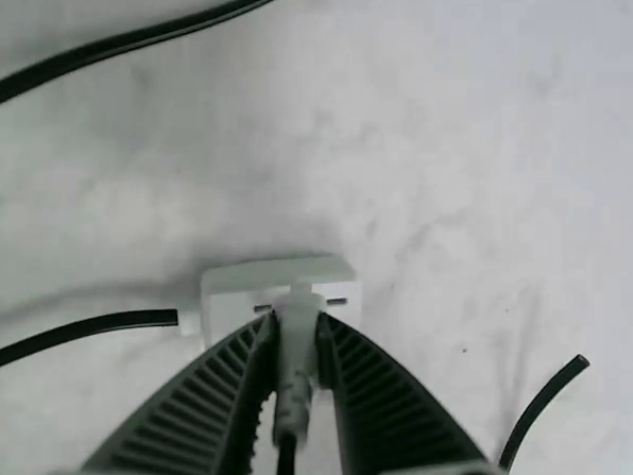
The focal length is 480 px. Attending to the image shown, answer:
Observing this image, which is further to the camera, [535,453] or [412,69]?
[535,453]

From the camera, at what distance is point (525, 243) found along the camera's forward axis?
0.598ft

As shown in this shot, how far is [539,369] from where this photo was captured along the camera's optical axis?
20.9cm

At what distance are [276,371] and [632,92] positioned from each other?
0.154 m

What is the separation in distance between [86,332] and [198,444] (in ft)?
0.261

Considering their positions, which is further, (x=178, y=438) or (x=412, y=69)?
(x=412, y=69)

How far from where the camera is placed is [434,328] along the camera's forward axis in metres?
0.188

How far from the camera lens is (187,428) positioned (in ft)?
0.284

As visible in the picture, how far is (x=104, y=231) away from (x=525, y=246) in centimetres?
14.7

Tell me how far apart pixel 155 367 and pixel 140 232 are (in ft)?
0.151

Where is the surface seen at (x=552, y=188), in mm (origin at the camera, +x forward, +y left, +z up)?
(176, -85, 18)

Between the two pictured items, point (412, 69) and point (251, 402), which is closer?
point (251, 402)

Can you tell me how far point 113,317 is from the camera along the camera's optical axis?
0.149 meters

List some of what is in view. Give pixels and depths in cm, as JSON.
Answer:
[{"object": "plug", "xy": [295, 360], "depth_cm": 11.8}, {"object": "white outlet socket", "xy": [279, 275], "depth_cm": 15.6}]

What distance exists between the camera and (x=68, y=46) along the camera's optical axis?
0.407 feet

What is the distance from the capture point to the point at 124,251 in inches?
5.74

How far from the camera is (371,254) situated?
168mm

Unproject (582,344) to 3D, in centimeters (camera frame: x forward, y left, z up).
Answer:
(20.8, -11.2, -4.5)
